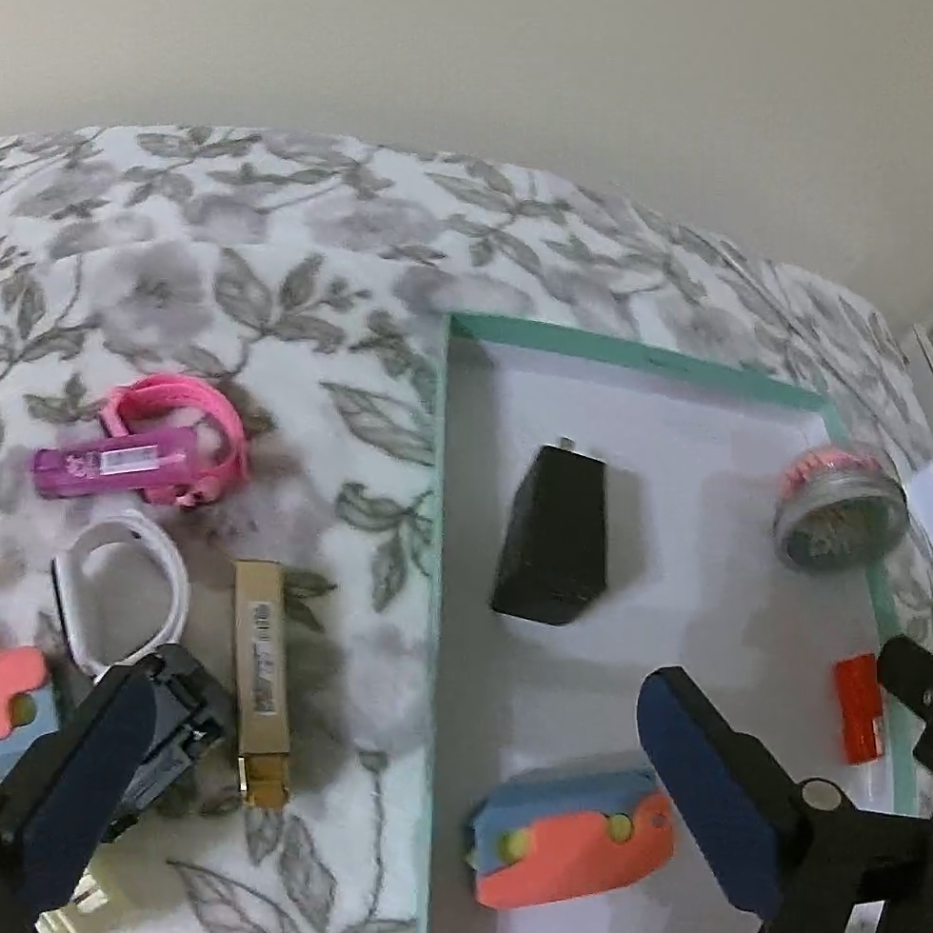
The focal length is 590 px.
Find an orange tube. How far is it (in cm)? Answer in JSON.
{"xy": [860, 709], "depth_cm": 19.0}
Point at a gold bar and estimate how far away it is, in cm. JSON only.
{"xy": [260, 690], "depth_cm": 17.2}
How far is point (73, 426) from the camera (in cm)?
22.6
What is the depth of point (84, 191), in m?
0.30
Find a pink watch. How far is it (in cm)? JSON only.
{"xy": [228, 420], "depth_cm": 22.3}
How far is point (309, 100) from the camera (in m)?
0.34
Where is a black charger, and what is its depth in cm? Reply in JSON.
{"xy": [553, 543], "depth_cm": 18.1}
